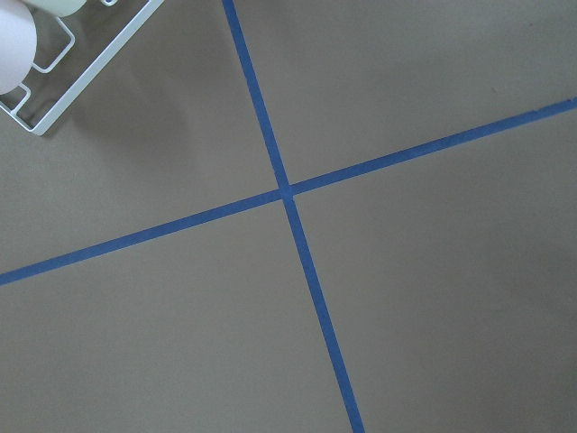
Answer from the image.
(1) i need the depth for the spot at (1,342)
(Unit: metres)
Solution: 0.382 m
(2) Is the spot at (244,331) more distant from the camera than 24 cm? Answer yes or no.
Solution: Yes
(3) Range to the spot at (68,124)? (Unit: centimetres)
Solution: 39.4 cm
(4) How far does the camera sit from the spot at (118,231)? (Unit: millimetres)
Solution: 384 mm
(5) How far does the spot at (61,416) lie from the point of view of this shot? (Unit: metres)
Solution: 0.375 m
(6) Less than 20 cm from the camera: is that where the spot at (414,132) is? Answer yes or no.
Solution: No
